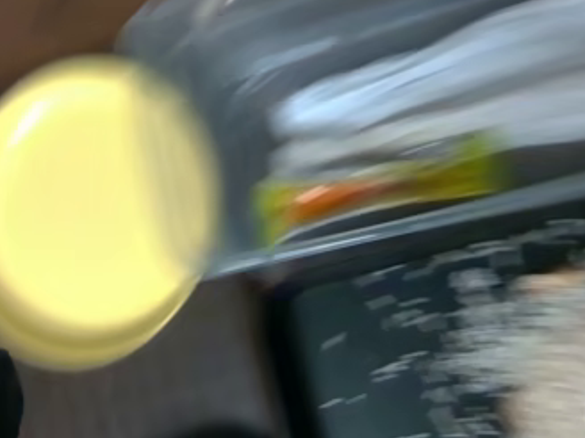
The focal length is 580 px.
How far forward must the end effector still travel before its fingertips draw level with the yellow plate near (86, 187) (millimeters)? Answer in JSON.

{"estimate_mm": 276}

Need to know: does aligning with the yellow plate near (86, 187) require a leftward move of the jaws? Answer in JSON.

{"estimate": true}

